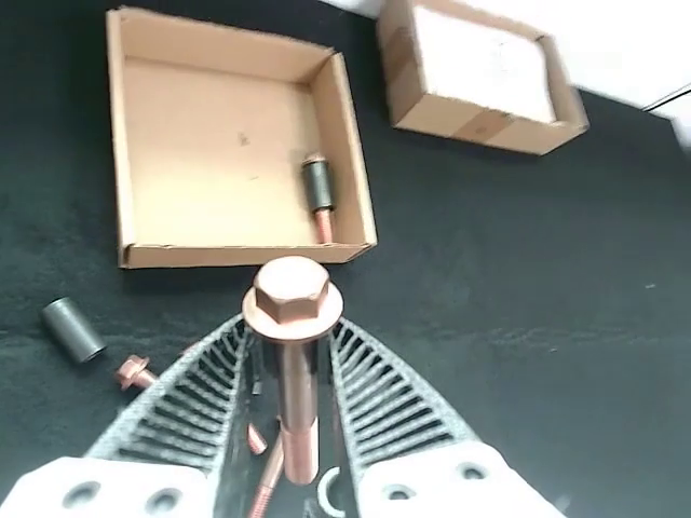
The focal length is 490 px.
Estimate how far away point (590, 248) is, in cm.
49.0
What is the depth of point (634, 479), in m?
0.43
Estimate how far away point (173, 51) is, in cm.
31.1
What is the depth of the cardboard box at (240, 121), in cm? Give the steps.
Actual size ≈ 14.9 cm
Opposite edges: (236, 29), (248, 265)
Size in the image = √((248 − 236)² + (265 − 29)²) = 236 px
Depth = focal length × actual size / size in the image = 490 × 14.9 / 236 = 30.9 cm
